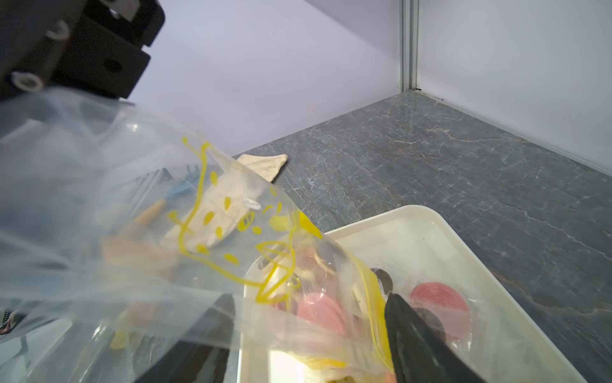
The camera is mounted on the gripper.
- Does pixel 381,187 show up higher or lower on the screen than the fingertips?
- Higher.
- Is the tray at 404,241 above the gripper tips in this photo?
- Yes.
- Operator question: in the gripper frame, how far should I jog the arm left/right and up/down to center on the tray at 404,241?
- 4.2 inches to the right / 2.8 inches down.
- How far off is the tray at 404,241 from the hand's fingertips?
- 7.1 inches.
